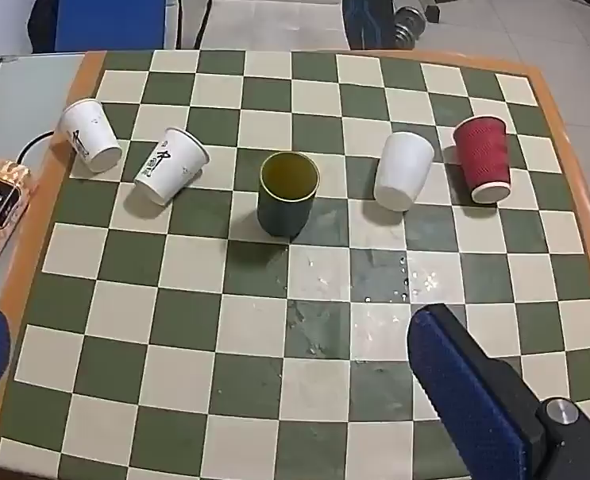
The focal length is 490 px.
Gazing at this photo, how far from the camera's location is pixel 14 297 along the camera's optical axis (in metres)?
0.551

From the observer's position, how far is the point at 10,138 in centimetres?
66.3

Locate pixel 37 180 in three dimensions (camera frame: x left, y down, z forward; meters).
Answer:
(0.371, -0.080, 0.635)

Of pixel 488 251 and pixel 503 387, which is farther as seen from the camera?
pixel 488 251

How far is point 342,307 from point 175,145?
0.973 ft

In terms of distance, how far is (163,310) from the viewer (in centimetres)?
57.6

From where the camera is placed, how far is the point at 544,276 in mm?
657

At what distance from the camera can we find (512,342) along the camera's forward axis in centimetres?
60.6

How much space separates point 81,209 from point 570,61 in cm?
238.6

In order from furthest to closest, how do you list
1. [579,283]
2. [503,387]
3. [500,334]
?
[579,283] → [500,334] → [503,387]

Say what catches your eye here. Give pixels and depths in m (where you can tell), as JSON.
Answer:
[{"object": "dark green cup", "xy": [287, 194]}, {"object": "checkered table", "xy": [362, 452], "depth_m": 0.527}]

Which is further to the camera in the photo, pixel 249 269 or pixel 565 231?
pixel 565 231

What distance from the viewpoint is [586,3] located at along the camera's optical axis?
94.74 inches

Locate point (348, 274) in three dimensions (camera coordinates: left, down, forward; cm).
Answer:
(-6.9, 4.5, 62.8)

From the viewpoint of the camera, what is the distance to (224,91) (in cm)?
74.9

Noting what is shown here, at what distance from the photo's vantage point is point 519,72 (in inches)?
33.78

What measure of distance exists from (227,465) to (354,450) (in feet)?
0.469

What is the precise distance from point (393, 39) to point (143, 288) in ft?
5.082
